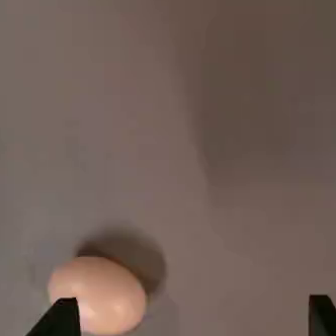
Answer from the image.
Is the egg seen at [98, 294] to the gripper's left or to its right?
left

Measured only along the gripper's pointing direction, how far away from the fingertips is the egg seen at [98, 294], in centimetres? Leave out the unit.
6.3

